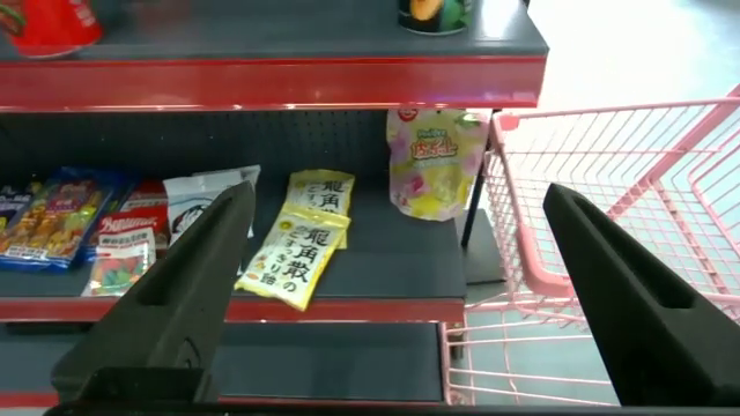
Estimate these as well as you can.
**Question:** Along the viewing direction, how far away is the surface at (68,272) (inches)? Roughly is fine. Number only.
**Answer:** 26

**Question:** What's the camera depth reading for the surface at (32,38) (inches)? Roughly is fine. Number only.
**Answer:** 12

**Question:** For this image, determine the depth of the surface at (349,292). Give it in inches. Roughly is fine. Number only.
**Answer:** 25

**Question:** Please compare the surface at (302,392) and the surface at (174,78) and say which is nearer to the camera.
**Answer:** surface at (174,78)

**Question:** Give me the direct distance from the surface at (32,38) to the surface at (302,392). Give it in inches. Roughly is fine. Number only.
**Answer:** 33

